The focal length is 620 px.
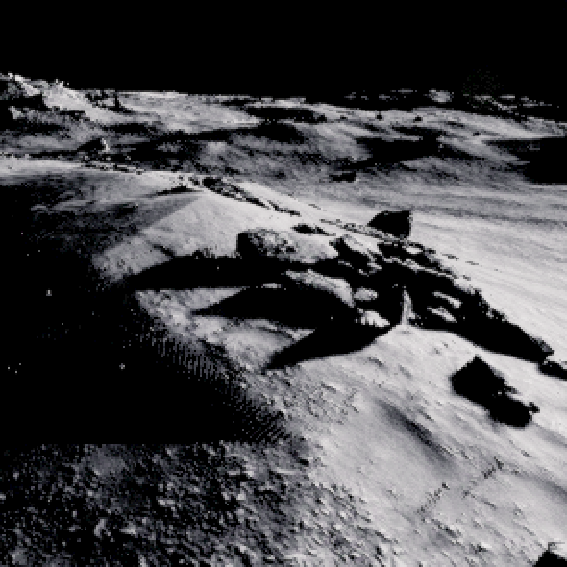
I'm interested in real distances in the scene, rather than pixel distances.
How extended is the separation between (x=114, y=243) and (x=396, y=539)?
7.69 m

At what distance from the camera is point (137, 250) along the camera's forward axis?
35.6 ft

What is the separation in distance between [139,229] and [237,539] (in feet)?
26.6

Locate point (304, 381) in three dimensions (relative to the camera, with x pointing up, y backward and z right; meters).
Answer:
(-1.07, -7.27, 0.28)

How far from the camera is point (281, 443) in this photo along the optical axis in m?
6.21

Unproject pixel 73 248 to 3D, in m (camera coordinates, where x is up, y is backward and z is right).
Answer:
(0.67, -11.29, -3.58)

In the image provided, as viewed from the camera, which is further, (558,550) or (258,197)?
(258,197)

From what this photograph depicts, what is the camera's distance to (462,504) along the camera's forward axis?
5791 millimetres

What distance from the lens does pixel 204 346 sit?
25.5 ft

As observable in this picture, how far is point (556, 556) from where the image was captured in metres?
5.13

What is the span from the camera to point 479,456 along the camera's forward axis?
21.6 ft

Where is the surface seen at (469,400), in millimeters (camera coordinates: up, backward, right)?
(-1432, -7733, 2347)

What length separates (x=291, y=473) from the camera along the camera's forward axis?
5.79 metres

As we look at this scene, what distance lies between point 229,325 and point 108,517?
10.8ft

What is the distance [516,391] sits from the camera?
7.88 metres

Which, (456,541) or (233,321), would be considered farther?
(233,321)

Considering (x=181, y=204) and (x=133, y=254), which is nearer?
(x=133, y=254)

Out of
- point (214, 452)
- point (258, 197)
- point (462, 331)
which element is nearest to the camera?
point (214, 452)

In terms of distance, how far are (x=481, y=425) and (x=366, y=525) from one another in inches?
98.9

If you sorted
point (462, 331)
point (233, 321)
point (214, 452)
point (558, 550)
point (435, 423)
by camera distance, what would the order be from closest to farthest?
point (558, 550) < point (214, 452) < point (435, 423) < point (233, 321) < point (462, 331)

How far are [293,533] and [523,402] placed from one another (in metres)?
3.85

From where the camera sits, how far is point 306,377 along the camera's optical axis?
24.2ft

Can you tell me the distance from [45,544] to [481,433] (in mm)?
4382
